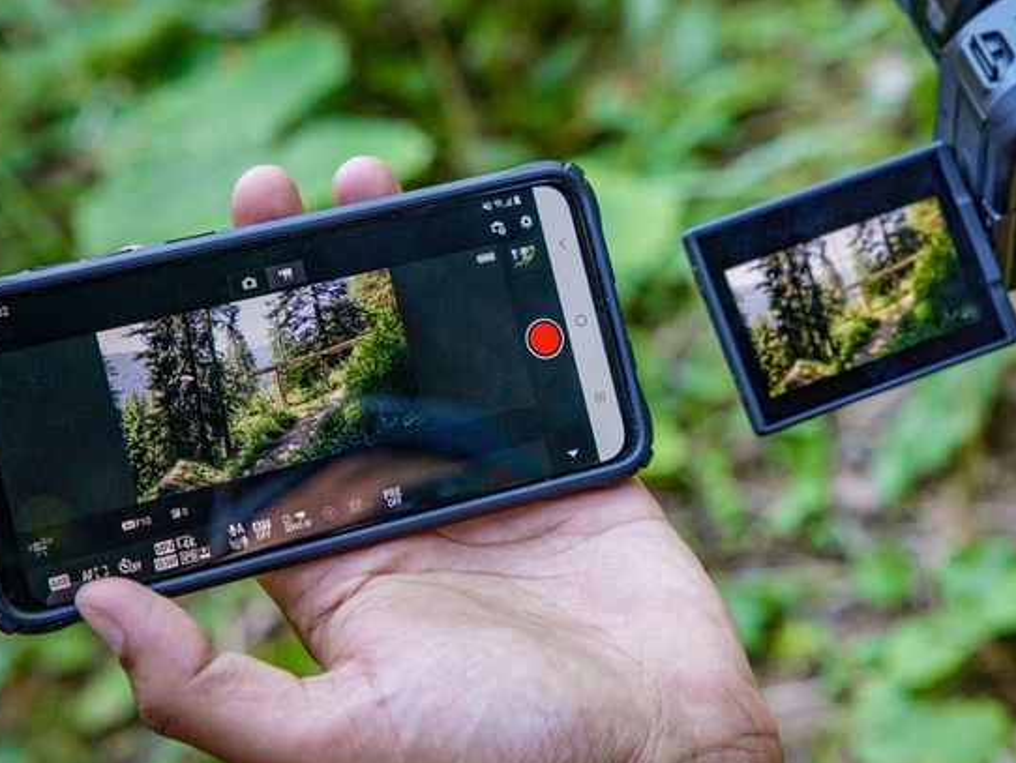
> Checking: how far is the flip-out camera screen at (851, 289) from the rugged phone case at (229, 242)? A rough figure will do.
~0.15 m
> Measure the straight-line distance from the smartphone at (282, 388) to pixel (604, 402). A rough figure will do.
~0.08 m
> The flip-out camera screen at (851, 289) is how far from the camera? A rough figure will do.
~0.47 m
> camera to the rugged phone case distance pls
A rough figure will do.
~0.47 m
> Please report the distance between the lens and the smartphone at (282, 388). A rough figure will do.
~0.46 m
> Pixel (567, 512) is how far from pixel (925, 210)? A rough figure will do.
~0.12 m
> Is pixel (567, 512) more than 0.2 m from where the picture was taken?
yep
